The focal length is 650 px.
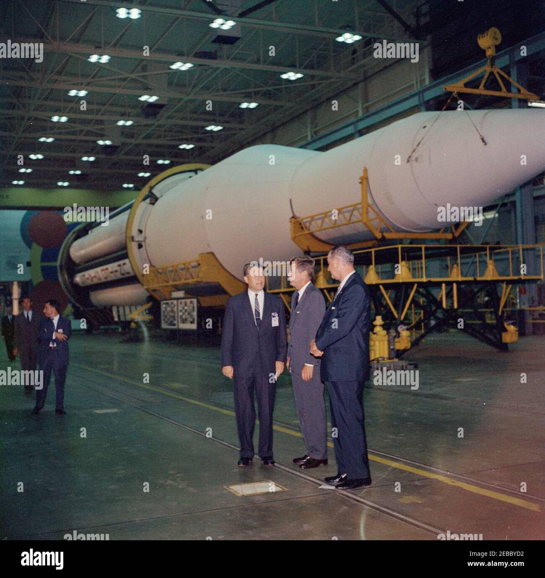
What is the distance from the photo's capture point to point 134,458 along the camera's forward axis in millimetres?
6027

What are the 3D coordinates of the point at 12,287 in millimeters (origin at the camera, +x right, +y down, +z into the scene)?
(-11615, -84, 29078)

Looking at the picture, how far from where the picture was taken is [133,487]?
197 inches

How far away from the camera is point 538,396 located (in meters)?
8.84

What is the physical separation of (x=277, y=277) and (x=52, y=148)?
28084 millimetres

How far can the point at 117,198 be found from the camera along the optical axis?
44.6m

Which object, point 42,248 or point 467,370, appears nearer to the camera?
point 467,370

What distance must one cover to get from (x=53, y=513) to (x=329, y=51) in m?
25.2

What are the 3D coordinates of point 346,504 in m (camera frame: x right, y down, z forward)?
(0.51, 1.47, 4.45)

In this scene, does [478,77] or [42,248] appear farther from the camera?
[42,248]

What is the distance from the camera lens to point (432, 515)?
4.18 m

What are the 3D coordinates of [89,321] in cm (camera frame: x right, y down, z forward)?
(-892, 159, 3175)

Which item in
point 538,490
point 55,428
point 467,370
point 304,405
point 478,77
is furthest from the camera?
point 478,77

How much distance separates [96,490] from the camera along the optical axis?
16.3ft

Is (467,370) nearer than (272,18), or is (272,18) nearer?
(467,370)

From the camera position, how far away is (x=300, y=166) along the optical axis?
14.0 meters

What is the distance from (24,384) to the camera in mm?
11508

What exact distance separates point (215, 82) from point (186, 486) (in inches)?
1034

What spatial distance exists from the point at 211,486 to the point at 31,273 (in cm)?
2701

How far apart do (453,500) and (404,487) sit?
0.45 meters

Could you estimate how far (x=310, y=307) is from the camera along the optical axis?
581 cm

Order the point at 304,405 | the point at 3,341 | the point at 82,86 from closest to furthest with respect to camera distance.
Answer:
the point at 304,405 < the point at 82,86 < the point at 3,341

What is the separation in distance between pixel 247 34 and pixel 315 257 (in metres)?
13.4
